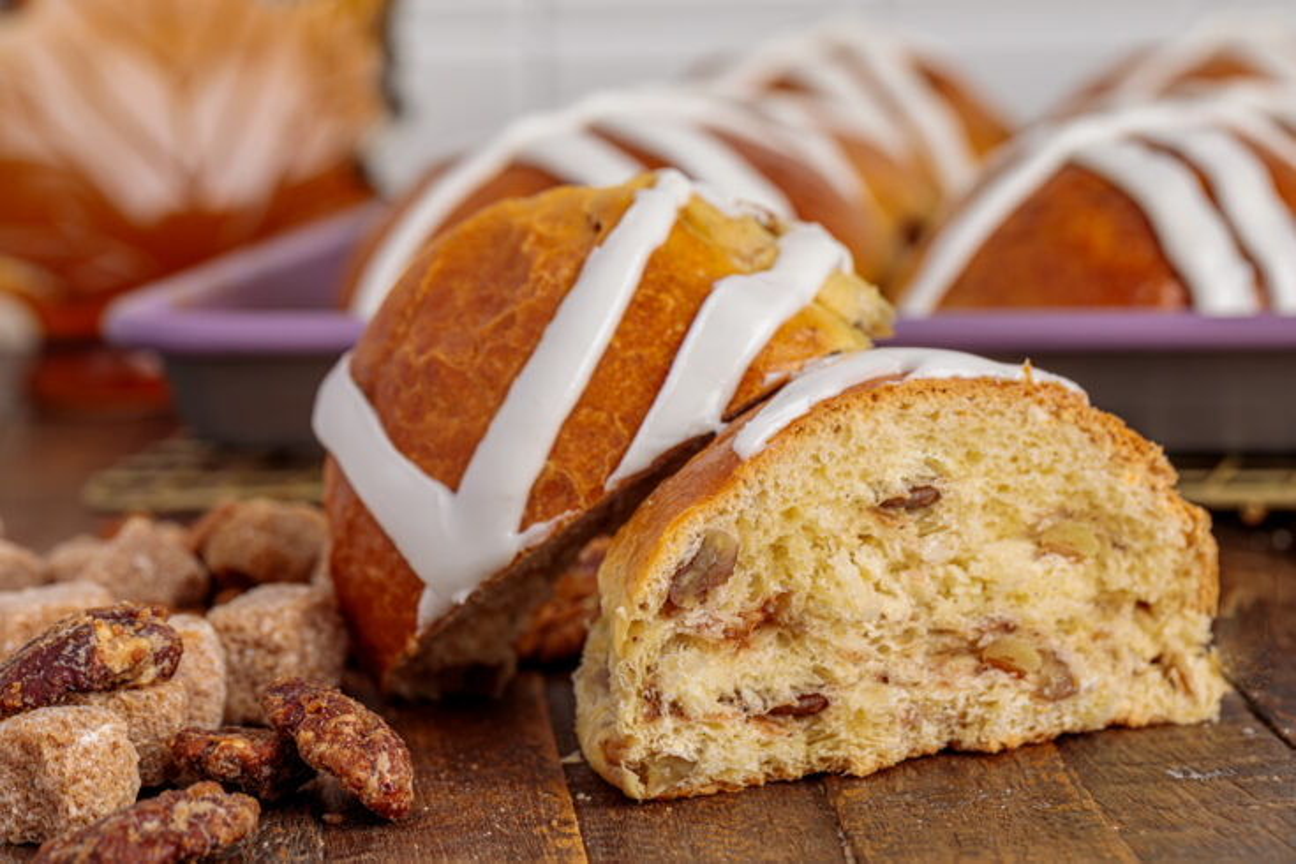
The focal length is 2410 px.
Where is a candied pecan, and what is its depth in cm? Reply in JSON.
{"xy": [344, 743], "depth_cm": 37.6}
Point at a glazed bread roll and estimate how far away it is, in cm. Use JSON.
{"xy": [894, 582], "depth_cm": 40.0}
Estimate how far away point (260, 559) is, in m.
0.453
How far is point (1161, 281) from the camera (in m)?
0.545
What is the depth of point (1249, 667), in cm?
43.5
